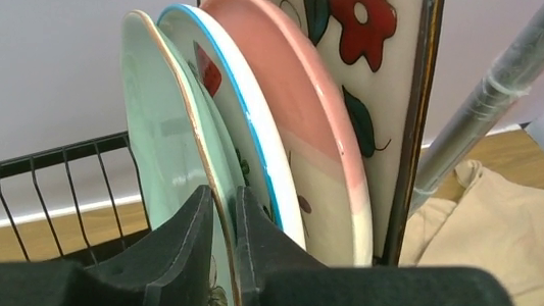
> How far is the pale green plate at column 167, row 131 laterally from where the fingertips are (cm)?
The side offset from the fingertips to the pale green plate at column 167, row 131 works out to 4 centimetres left.
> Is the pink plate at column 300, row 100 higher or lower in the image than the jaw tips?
In the image, the pink plate at column 300, row 100 appears higher than the jaw tips.
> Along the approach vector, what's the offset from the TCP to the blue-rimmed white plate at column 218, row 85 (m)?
The approach-axis offset between the TCP and the blue-rimmed white plate at column 218, row 85 is 0.05 metres.
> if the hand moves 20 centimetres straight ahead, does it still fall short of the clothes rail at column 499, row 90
No.
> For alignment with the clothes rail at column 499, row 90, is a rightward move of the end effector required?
Yes.
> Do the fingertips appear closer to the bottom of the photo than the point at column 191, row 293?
No.
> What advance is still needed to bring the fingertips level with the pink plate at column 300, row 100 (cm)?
Projected onto the approach axis, the distance from the fingertips to the pink plate at column 300, row 100 comes to 3 centimetres.
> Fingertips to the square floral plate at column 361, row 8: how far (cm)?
The square floral plate at column 361, row 8 sits 8 centimetres from the gripper's fingertips.
